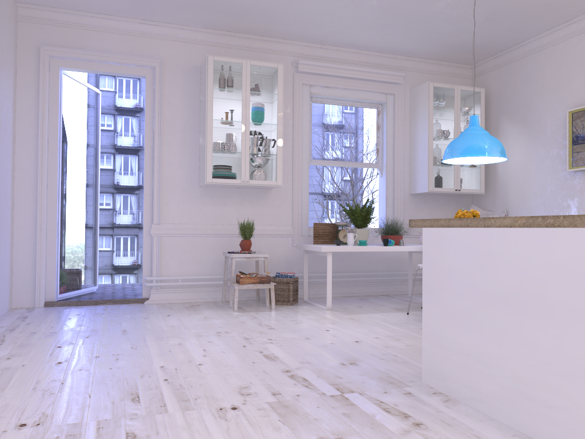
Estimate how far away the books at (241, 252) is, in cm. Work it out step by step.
Edges: (227, 252), (256, 252)
Real size ~ 29.6 cm
Size in the image = 256 - 227 = 29 px
Focal length ~ 510 px
Depth = focal length * real size / size in the image = 510 * 29.6 / 29 = 520.6 cm
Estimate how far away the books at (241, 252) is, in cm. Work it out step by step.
Edges: (227, 252), (255, 252)
Real size ~ 28.9 cm
Size in the image = 255 - 227 = 28 px
Depth = focal length * real size / size in the image = 510 * 28.9 / 28 = 526.4 cm
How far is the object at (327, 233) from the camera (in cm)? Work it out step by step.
Edges: (313, 233), (337, 233)
Real size ~ 27.0 cm
Size in the image = 337 - 313 = 24 px
Depth = focal length * real size / size in the image = 510 * 27.0 / 24 = 573.8 cm
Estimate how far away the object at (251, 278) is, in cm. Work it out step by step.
Edges: (235, 279), (270, 278)
Real size ~ 34.1 cm
Size in the image = sqrt((270 - 235)**2 + (279 - 278)**2) = 35 px
Depth = focal length * real size / size in the image = 510 * 34.1 / 35 = 496.9 cm
